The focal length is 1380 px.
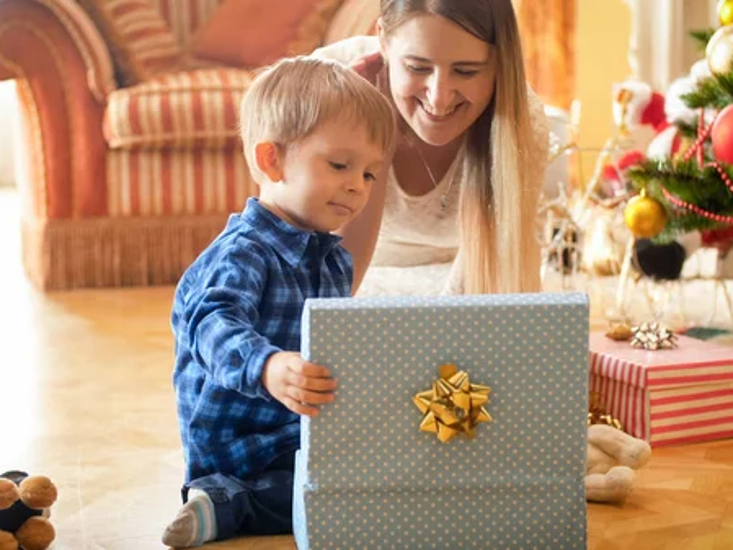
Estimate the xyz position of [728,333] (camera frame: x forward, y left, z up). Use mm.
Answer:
(2819, -742, -120)

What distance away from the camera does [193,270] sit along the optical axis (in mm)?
1642

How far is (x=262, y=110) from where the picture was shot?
167 centimetres

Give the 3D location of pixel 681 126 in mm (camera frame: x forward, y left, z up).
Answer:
(2433, -557, 262)

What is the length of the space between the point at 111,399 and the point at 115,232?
4.32ft

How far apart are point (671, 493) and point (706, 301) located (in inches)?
59.2

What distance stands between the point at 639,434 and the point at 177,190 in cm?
191

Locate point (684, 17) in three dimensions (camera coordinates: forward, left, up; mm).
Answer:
(4554, -1053, 853)

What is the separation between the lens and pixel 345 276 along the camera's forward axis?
1755 millimetres

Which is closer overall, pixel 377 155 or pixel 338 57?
pixel 377 155

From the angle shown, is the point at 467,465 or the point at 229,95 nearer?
the point at 467,465

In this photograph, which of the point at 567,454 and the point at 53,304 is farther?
the point at 53,304

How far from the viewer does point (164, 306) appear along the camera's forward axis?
131 inches

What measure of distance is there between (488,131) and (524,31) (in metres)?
3.02

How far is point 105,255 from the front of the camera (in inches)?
142

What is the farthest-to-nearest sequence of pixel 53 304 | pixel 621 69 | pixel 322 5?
pixel 621 69
pixel 322 5
pixel 53 304

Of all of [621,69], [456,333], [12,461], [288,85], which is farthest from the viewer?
[621,69]

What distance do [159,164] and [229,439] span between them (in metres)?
2.08

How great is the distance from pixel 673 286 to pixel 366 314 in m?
1.79

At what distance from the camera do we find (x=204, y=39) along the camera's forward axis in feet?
13.2

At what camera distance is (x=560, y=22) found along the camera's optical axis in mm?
4941

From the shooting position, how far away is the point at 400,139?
7.43 ft

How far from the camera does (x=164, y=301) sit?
133 inches
